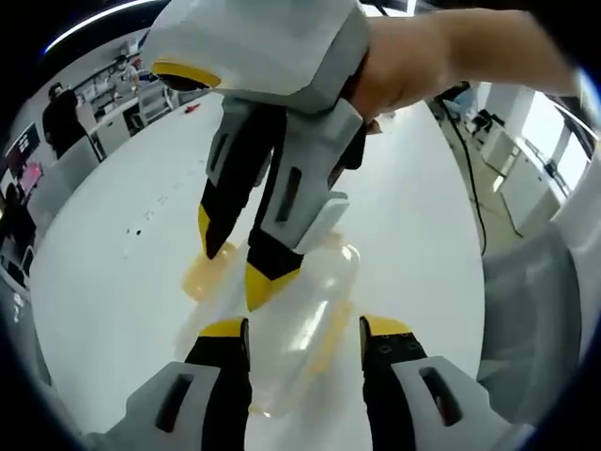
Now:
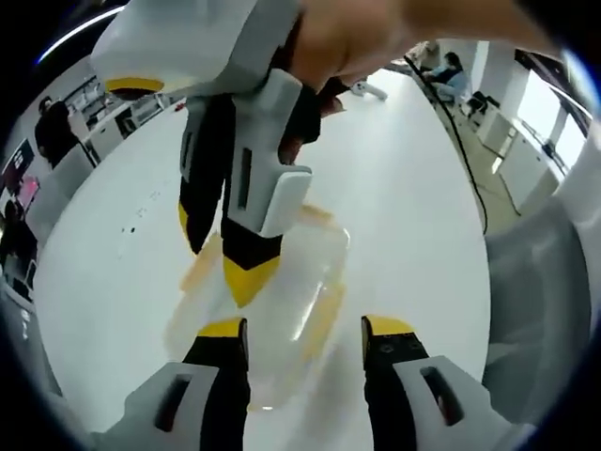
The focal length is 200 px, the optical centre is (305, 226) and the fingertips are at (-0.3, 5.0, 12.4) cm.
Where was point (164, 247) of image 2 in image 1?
[173, 252]
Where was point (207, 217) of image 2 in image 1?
[227, 224]
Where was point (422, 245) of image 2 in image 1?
[424, 265]
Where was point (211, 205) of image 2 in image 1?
[234, 212]
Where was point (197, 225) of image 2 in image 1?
[217, 231]
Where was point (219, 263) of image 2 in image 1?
[234, 271]
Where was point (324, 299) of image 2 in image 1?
[331, 314]
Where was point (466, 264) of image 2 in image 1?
[463, 284]
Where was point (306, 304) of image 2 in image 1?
[314, 316]
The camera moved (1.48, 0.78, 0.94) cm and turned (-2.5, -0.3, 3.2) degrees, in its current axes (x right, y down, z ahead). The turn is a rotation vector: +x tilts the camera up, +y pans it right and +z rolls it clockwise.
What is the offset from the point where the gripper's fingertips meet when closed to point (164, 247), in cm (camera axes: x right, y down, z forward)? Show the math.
Match in image 1: (173, 252)
Lens distortion: too large to triangulate
Depth by eye ≈ 23.9 cm
Right of the camera ≈ -20.7 cm
Down from the camera ≈ 3.1 cm
Offset = (right, down, depth) − fingertips = (-20.7, 3.1, 23.9) − (-0.3, 5.0, 12.4) = (-20.4, -1.9, 11.5) cm
Would closing now pinch that exact spot? no
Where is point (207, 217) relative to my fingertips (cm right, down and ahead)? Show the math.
Match in image 1: (227, 224)
Lens distortion: too large to triangulate
Depth by eye ≈ 13.5 cm
Right of the camera ≈ -7.3 cm
Down from the camera ≈ -0.7 cm
Offset = (right, down, depth) − fingertips = (-7.3, -0.7, 13.5) − (-0.3, 5.0, 12.4) = (-7.0, -5.7, 1.1) cm
Would closing now pinch that exact spot? no
